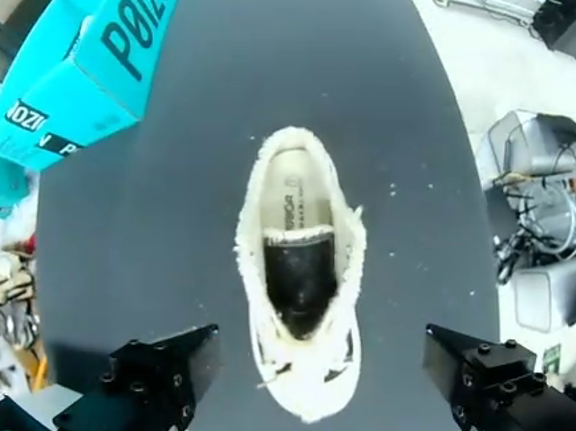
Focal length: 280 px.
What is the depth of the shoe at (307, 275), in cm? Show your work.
Real span ≈ 7.9 cm
Opposite edges: (240, 275), (361, 275)
Span in the image = 361 - 240 = 121 px
Depth = focal length · real span / span in the image = 280 · 7.9 / 121 = 18.3 cm
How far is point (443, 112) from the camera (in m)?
0.29
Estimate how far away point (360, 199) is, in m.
0.28
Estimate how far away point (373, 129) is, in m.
0.29
